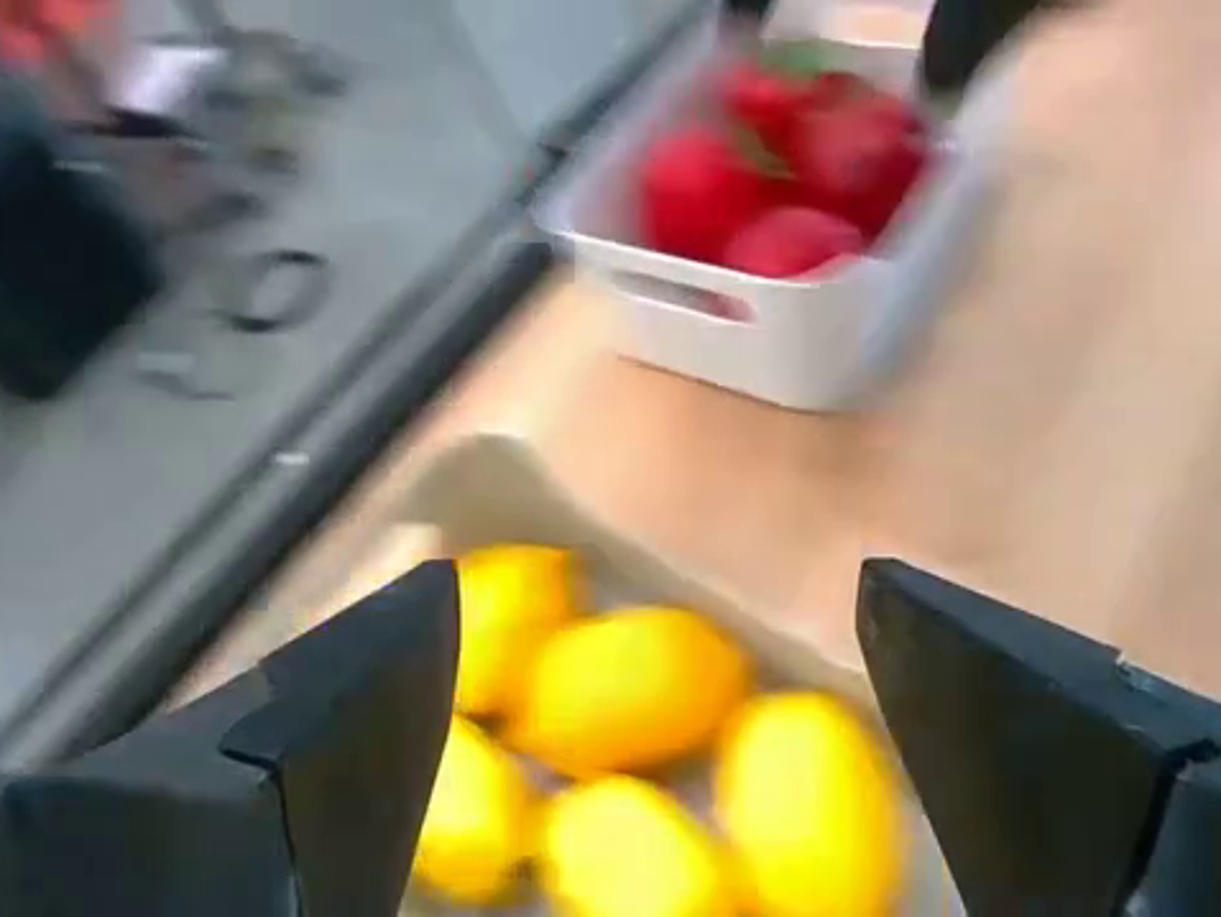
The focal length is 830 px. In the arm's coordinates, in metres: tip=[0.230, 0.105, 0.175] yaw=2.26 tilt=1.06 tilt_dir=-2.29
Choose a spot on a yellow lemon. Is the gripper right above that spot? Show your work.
Yellow lemon: pixel (634, 864)
Where the gripper would land: (770, 870)
Gap right in the picture ≈ -0.037 m
Gap up in the picture ≈ 0.005 m
Picture right, in the arm's axes = (cos(yaw), sin(yaw)) = (cos(2.26), sin(2.26)) = (-0.636, 0.772)
Picture up, in the arm's axes = (-sin(yaw), cos(yaw)) = (-0.772, -0.636)
Move = gap right × picture right + gap up × picture up = -0.037 × (-0.636, 0.772) + 0.005 × (-0.772, -0.636) = (0.020, -0.032) m
Target = tip + move = (0.230, 0.105) + (0.020, -0.032) = (0.250, 0.073) m
Distance to move = √(0.020² + (-0.032)²) = 0.038 m
Lined up (within 0.02 m)? 0.038 ≥ 0.02, so no
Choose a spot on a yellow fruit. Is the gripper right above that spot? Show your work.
Yellow fruit: pixel (811, 803)
Where the gripper would land: (770, 870)
Gap right in the picture ≈ 0.013 m
Gap up in the picture ≈ 0.015 m
Picture right, in the arm's axes = (cos(yaw), sin(yaw)) = (cos(2.26), sin(2.26)) = (-0.636, 0.772)
Picture up, in the arm's axes = (-sin(yaw), cos(yaw)) = (-0.772, -0.636)
Move = gap right × picture right + gap up × picture up = 0.013 × (-0.636, 0.772) + 0.015 × (-0.772, -0.636) = (-0.020, 0.000) m
Target = tip + move = (0.230, 0.105) + (-0.020, 0.000) = (0.210, 0.105) m
Distance to move = √((-0.020)² + 0.000²) = 0.02000 m
Lined up (within 0.02 m)? 0.02000 ≥ 0.02, so no
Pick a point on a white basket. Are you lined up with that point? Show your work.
White basket: pixel (816, 341)
Where the gripper would land: (770, 870)
Gap right in the picture ≈ 0.043 m
Gap up in the picture ≈ 0.180 m
Picture right, in the arm's axes = (cos(yaw), sin(yaw)) = (cos(2.26), sin(2.26)) = (-0.636, 0.772)
Picture up, in the arm's axes = (-sin(yaw), cos(yaw)) = (-0.772, -0.636)
Move = gap right × picture right + gap up × picture up = 0.043 × (-0.636, 0.772) + 0.180 × (-0.772, -0.636) = (-0.166, -0.081) m
Target = tip + move = (0.230, 0.105) + (-0.166, -0.081) = (0.064, 0.024) m
Distance to move = √((-0.166)² + (-0.081)²) = 0.185 m
Lined up (within 0.02 m)? 0.185 ≥ 0.02, so no
